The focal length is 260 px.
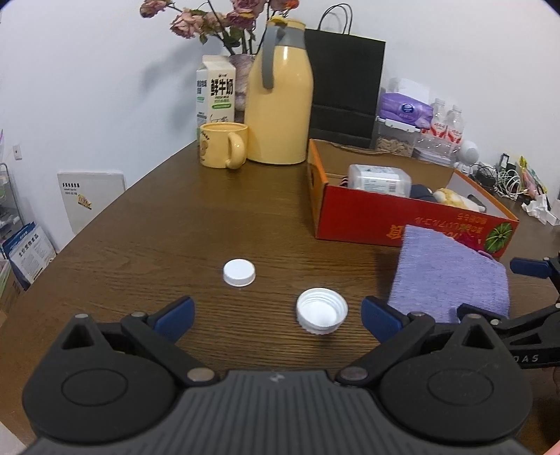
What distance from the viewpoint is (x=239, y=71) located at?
0.523 m

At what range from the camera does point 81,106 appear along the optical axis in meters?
0.688

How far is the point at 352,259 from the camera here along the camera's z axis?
0.921 feet

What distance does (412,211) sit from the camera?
0.898 feet

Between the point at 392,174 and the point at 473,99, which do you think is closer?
the point at 392,174

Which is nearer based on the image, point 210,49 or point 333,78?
point 333,78

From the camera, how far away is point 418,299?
200 millimetres

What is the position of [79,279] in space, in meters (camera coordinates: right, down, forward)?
(-0.205, 0.047, 0.210)

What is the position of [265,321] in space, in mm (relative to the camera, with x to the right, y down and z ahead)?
(-10, 71, 203)

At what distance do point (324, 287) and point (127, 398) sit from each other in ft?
0.701

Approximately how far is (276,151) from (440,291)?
0.401 metres

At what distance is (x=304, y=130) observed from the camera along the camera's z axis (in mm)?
512

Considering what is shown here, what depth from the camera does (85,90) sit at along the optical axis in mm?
656

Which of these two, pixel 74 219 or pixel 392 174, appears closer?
pixel 392 174

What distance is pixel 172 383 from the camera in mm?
53

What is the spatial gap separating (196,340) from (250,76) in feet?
1.563

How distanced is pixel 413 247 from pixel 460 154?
0.667 meters

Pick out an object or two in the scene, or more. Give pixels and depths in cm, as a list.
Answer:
- yellow thermos jug (278,95): 44.2 cm
- purple cloth (450,275): 20.3 cm
- red cardboard box (403,214): 27.7 cm
- yellow mug (223,144): 45.2 cm
- milk carton (215,92): 51.3 cm
- black paper bag (345,88): 54.6 cm
